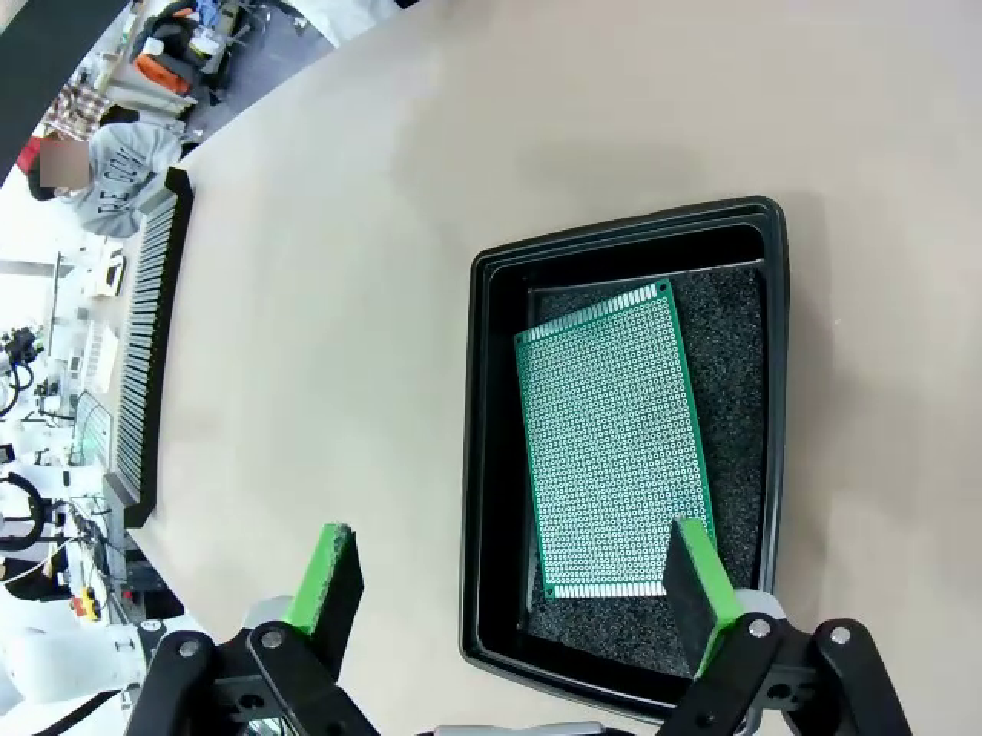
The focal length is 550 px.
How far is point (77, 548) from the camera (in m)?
1.863
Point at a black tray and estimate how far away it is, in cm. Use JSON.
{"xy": [493, 460], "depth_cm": 23.7}
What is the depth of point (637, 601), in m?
0.199
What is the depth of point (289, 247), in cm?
42.7
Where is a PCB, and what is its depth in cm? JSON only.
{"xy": [614, 436], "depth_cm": 21.2}
